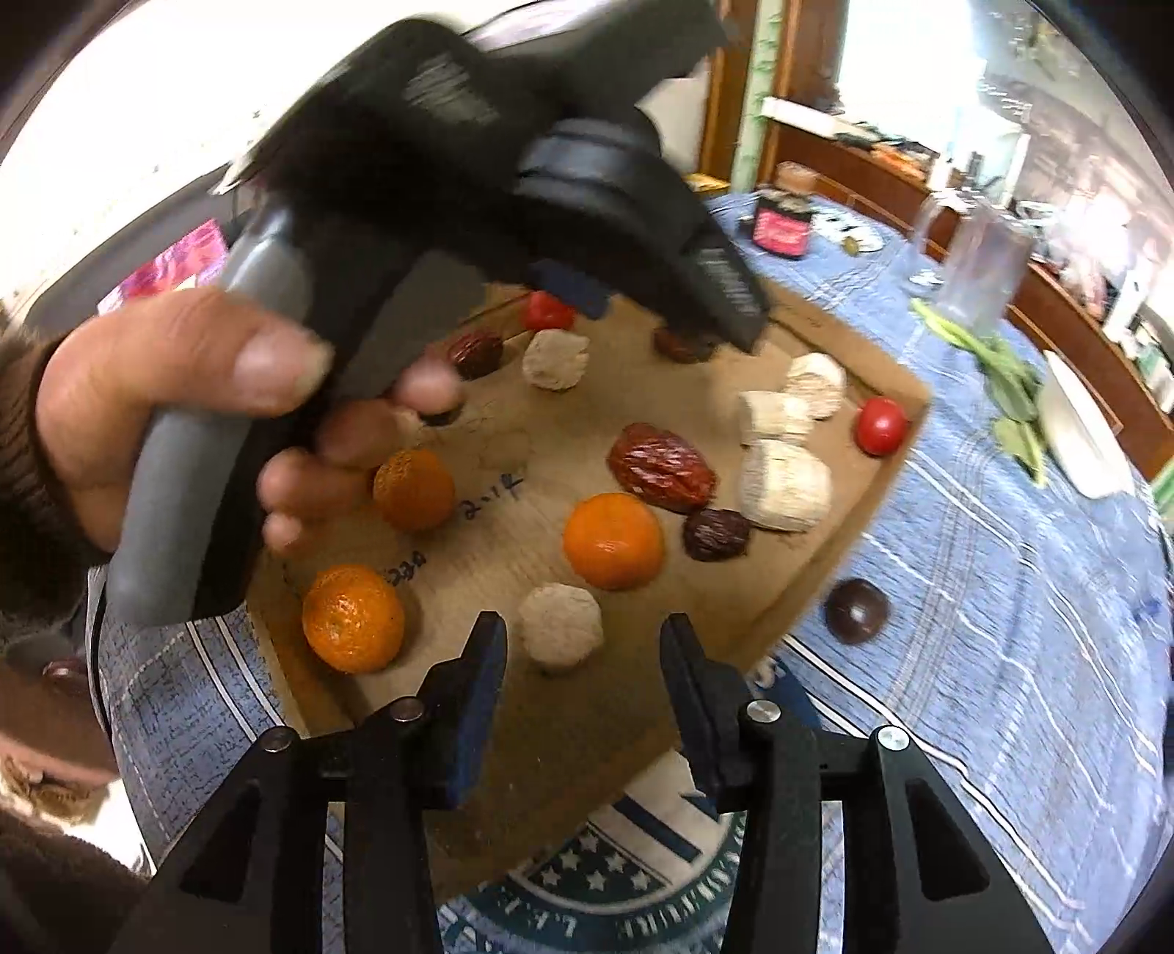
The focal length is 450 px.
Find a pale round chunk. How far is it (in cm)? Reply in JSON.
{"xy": [560, 626], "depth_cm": 13.5}
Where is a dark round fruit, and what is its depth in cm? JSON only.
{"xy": [856, 611], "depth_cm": 14.3}
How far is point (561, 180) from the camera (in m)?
0.06
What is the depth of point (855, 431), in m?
0.20
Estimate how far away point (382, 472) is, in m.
0.15
